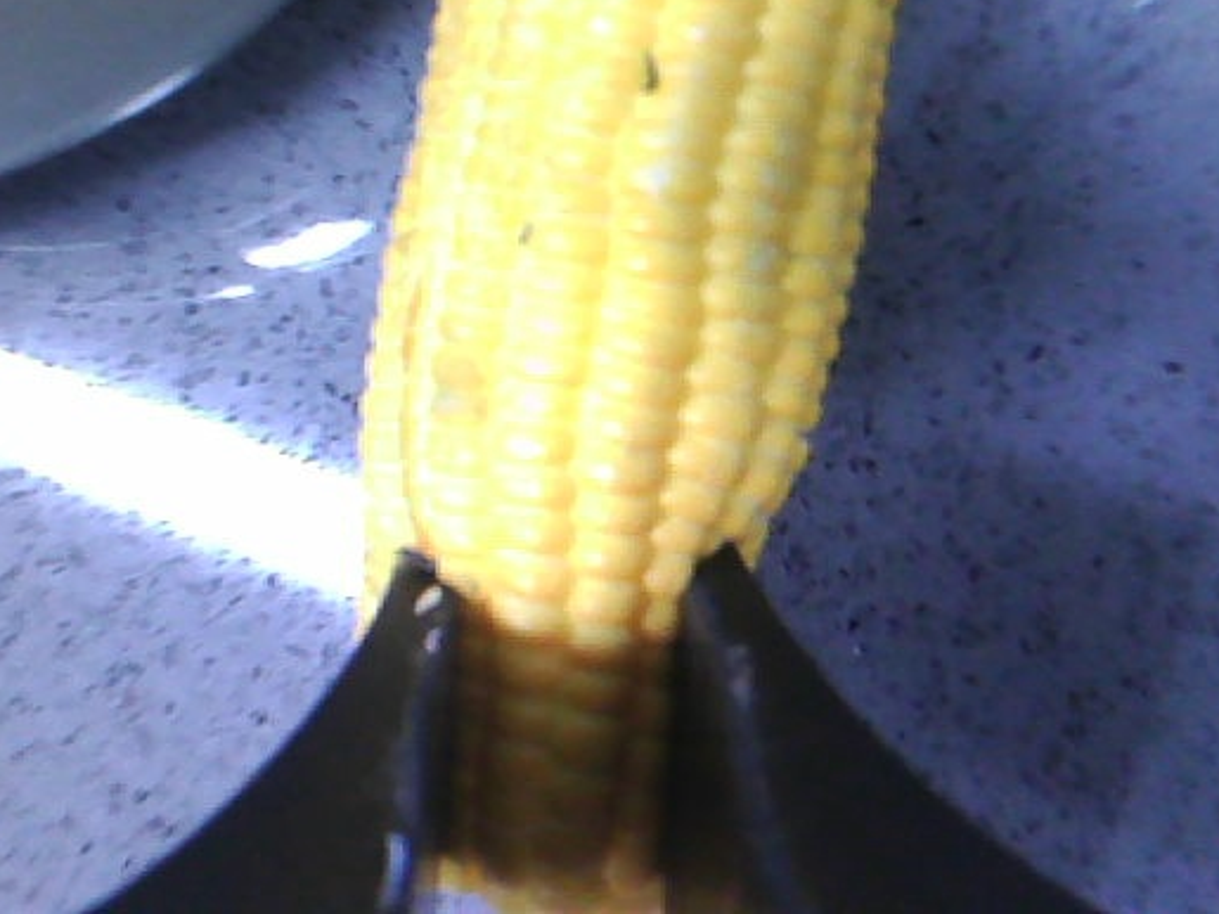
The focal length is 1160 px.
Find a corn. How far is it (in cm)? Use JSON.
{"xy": [623, 261], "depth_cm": 9.8}
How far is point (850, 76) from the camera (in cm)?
10.5
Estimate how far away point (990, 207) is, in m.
0.185
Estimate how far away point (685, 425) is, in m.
0.099
